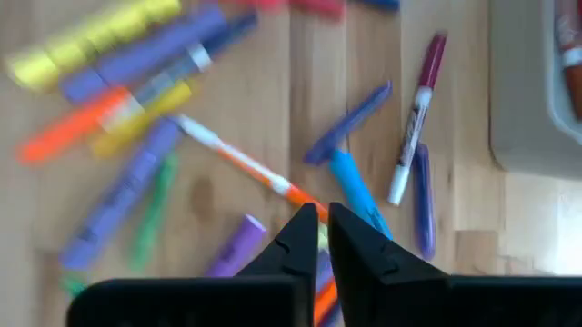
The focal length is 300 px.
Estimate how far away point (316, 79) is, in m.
0.22
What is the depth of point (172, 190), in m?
0.21
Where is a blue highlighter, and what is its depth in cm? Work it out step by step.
Location: (342, 163)
Edges: (348, 202), (368, 191)
Size in pixels = √((368 − 348)² + (202 − 191)²) = 23 px
Physical size ≈ 1.6 cm
Distance = focal length × physical size / size in pixels = 300 × 1.6 / 23 = 20.9 cm
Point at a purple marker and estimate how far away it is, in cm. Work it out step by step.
Location: (79, 254)
Edges: (69, 268), (175, 122)
Size in pixels = √((175 − 69)² + (268 − 122)²) = 180 px
Physical size ≈ 11.5 cm
Distance = focal length × physical size / size in pixels = 300 × 11.5 / 180 = 19.2 cm
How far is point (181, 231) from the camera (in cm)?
21.0
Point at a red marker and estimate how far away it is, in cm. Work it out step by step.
Location: (435, 50)
Edges: (393, 204), (440, 32)
Size in pixels = √((440 − 393)² + (204 − 32)²) = 178 px
Physical size ≈ 13.6 cm
Distance = focal length × physical size / size in pixels = 300 × 13.6 / 178 = 22.9 cm
